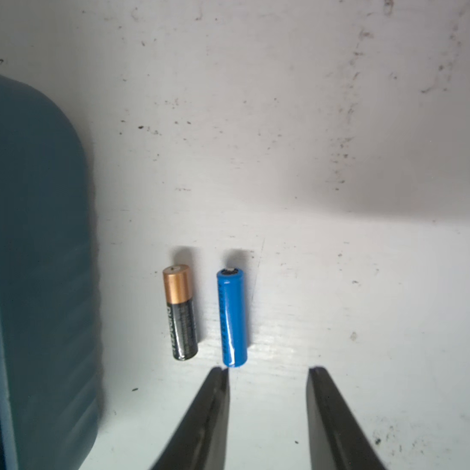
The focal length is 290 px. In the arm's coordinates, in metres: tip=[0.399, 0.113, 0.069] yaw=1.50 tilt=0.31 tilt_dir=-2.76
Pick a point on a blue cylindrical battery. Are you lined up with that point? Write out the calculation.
Blue cylindrical battery: pixel (233, 317)
Going straight down, the gripper lands at: (277, 299)
Error right in the image ≈ -0.022 m
Error up in the image ≈ -0.006 m
Image right, in the arm's axes = (cos(yaw), sin(yaw)) = (cos(1.50), sin(1.50)) = (0.071, 0.997)
Image up, in the arm's axes = (-sin(yaw), cos(yaw)) = (-0.997, 0.071)
Move = error right × image right + error up × image up = -0.022 × (0.071, 0.997) + (-0.006) × (-0.997, 0.071) = (0.004, -0.022) m
Target = tip + move = (0.399, 0.113) + (0.004, -0.022) = (0.403, 0.091) m
Length of the move = √(0.004² + (-0.022)²) = 0.022 m
Lined up (within 0.02 m)? 0.022 ≥ 0.02, so no
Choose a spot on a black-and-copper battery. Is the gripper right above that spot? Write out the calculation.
Black-and-copper battery: pixel (181, 313)
Going straight down, the gripper lands at: (277, 299)
Error right in the image ≈ -0.050 m
Error up in the image ≈ -0.006 m
Image right, in the arm's axes = (cos(yaw), sin(yaw)) = (cos(1.50), sin(1.50)) = (0.071, 0.997)
Image up, in the arm's axes = (-sin(yaw), cos(yaw)) = (-0.997, 0.071)
Move = error right × image right + error up × image up = -0.050 × (0.071, 0.997) + (-0.006) × (-0.997, 0.071) = (0.002, -0.050) m
Target = tip + move = (0.399, 0.113) + (0.002, -0.050) = (0.401, 0.063) m
Length of the move = √(0.002² + (-0.050)²) = 0.050 m
Lined up (within 0.02 m)? 0.050 ≥ 0.02, so no
